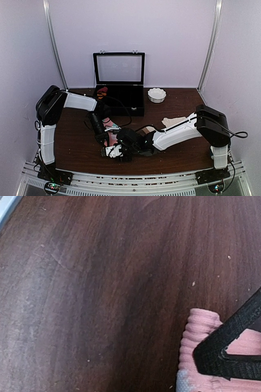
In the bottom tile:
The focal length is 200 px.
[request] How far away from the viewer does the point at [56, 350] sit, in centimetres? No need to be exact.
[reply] approximately 10 cm
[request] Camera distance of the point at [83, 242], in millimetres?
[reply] approximately 119 mm
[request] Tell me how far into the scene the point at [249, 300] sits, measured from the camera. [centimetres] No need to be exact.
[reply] approximately 8 cm
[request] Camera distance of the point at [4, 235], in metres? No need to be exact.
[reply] approximately 0.11 m
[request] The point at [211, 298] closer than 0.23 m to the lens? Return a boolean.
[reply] true
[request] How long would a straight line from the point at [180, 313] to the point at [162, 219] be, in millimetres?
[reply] approximately 70 mm
